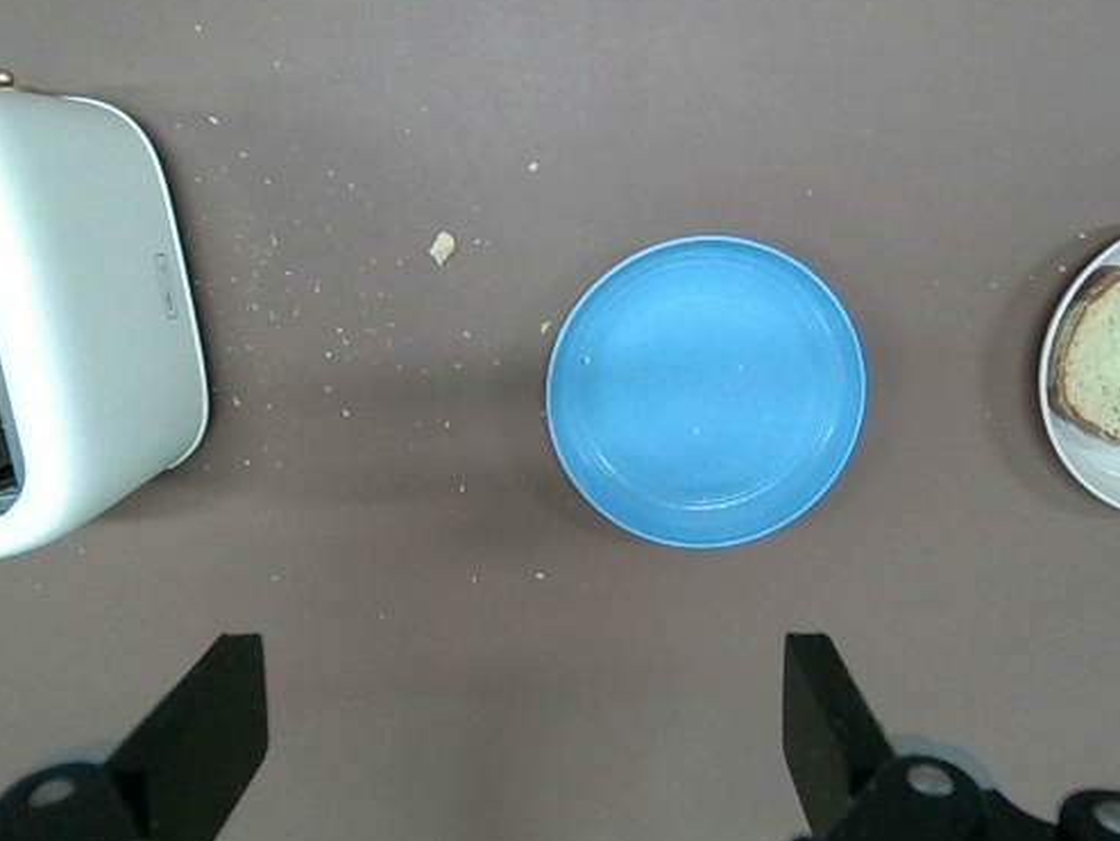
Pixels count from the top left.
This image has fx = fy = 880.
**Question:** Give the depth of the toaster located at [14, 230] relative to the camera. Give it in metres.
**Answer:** 0.386m

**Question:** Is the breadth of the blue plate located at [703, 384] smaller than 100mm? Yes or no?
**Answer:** no

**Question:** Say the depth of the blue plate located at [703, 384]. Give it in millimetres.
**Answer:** 563mm

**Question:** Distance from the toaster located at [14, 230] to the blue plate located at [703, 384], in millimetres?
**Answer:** 382mm

